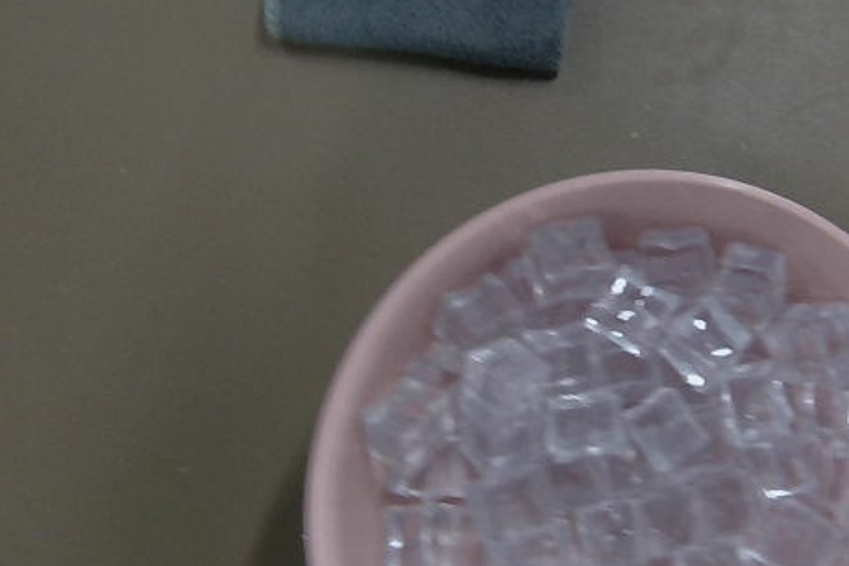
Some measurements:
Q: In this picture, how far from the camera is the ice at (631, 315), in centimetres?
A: It's roughly 28.7 centimetres from the lens.
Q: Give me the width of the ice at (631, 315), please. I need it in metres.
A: I'd estimate 0.024 metres.
